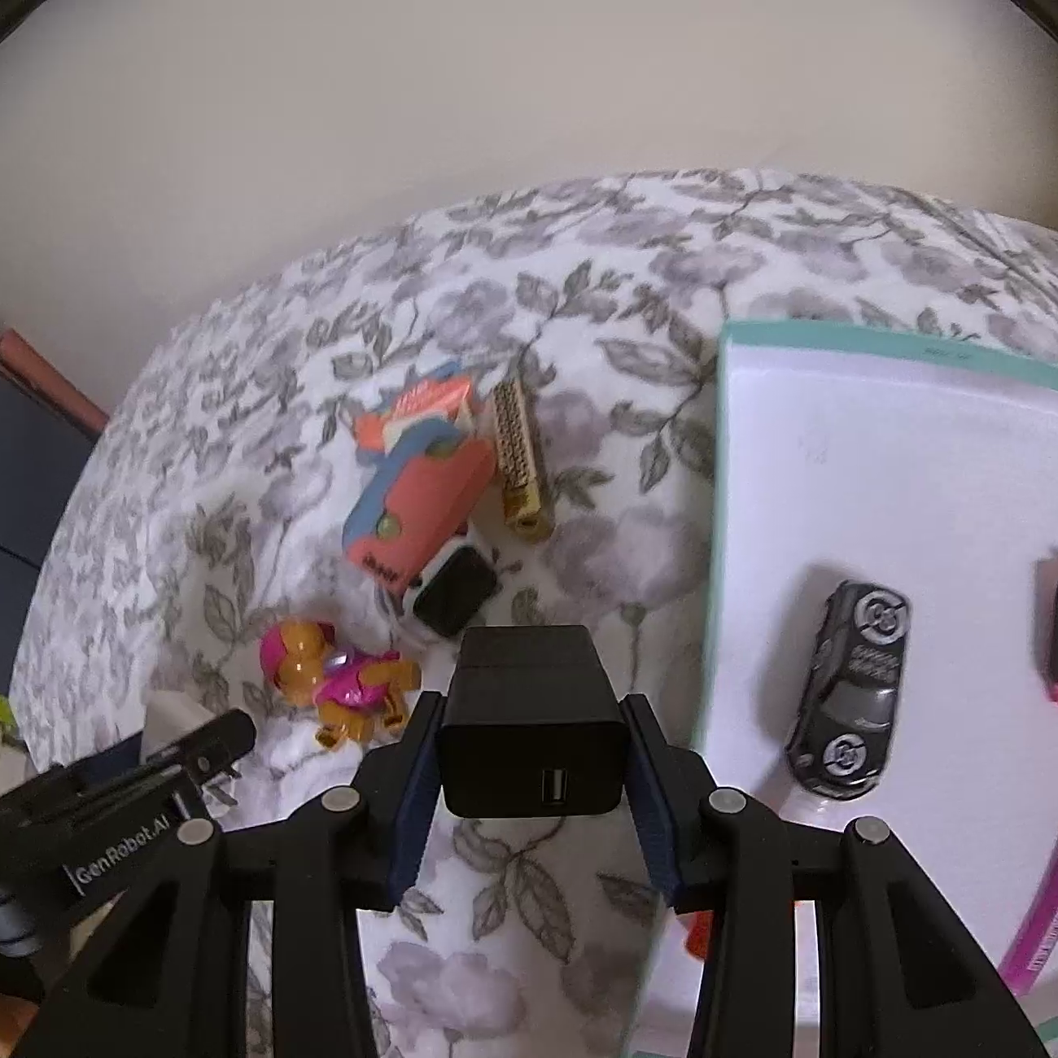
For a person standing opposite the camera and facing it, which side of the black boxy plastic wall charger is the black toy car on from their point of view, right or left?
left

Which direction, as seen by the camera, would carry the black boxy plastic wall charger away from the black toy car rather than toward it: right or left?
left

